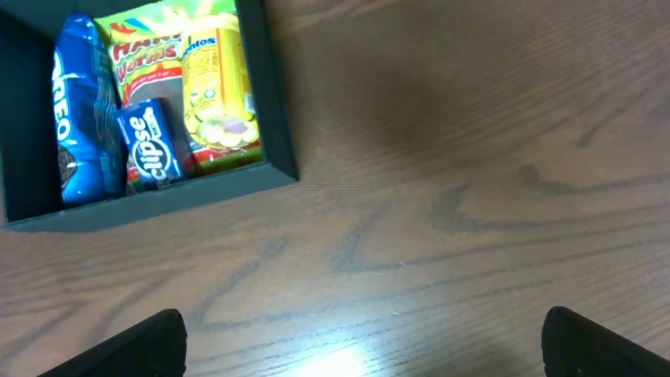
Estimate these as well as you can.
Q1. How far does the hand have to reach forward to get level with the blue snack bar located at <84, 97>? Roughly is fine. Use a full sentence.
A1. The axial distance from the jaws to the blue snack bar located at <84, 97> is 24 centimetres.

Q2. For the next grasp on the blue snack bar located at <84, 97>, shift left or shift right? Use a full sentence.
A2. Horizontally, the blue snack bar located at <84, 97> is offset from the gripper to the left.

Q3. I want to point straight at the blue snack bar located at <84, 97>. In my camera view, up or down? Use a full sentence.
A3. In the wrist camera frame, the gripper points at the blue snack bar located at <84, 97> by going up.

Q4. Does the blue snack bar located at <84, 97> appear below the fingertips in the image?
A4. No.

